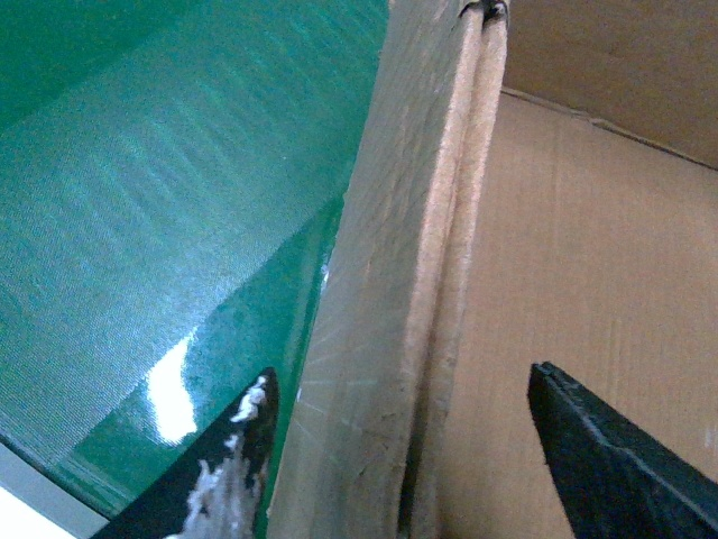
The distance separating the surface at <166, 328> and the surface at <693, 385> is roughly 13.5 inches.
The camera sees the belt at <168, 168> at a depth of 10.7 inches.
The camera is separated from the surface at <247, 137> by 11.3 inches.
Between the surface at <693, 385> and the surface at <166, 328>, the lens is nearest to the surface at <166, 328>.
